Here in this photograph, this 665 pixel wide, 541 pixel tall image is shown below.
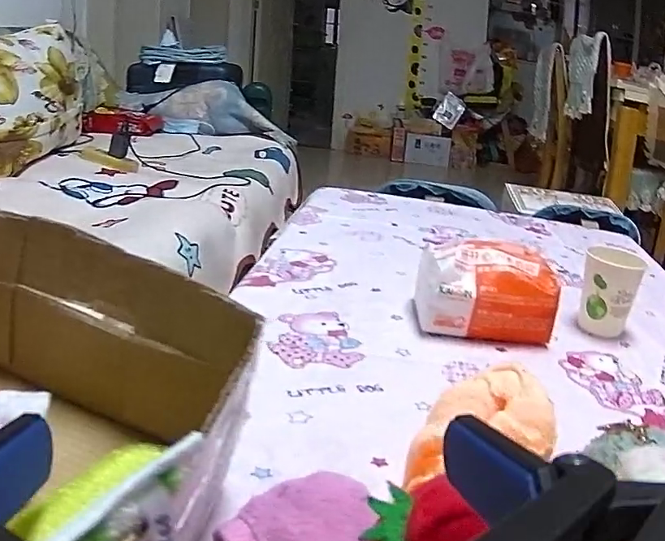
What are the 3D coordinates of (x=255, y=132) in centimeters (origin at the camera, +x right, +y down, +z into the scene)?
(-22.3, -41.1, 175.5)

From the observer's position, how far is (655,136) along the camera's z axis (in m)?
1.73

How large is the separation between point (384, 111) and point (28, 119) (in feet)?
10.33

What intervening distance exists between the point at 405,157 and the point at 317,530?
12.836ft

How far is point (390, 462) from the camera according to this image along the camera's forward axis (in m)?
0.33

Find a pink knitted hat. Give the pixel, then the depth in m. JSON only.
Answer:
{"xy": [294, 530], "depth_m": 0.221}

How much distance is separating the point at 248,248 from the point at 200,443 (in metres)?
1.02

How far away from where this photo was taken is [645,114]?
1736 millimetres

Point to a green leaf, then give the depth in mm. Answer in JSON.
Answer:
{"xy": [387, 524], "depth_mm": 181}

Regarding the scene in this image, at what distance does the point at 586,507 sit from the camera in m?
0.08

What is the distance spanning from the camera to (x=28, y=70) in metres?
1.20

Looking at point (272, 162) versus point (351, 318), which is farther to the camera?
point (272, 162)

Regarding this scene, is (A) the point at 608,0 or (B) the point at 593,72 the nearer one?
(B) the point at 593,72

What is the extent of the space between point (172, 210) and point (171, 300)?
798mm

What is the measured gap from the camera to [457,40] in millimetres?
3825

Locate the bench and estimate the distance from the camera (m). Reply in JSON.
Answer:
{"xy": [382, 357], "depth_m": 0.446}

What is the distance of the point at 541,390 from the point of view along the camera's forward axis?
0.30 metres

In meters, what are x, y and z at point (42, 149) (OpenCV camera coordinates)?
(-0.646, -0.278, 1.234)

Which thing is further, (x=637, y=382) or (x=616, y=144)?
(x=616, y=144)

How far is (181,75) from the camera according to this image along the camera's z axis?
1794mm

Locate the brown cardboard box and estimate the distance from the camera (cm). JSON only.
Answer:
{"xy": [92, 293], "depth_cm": 26.4}

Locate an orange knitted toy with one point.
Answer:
[496, 408]
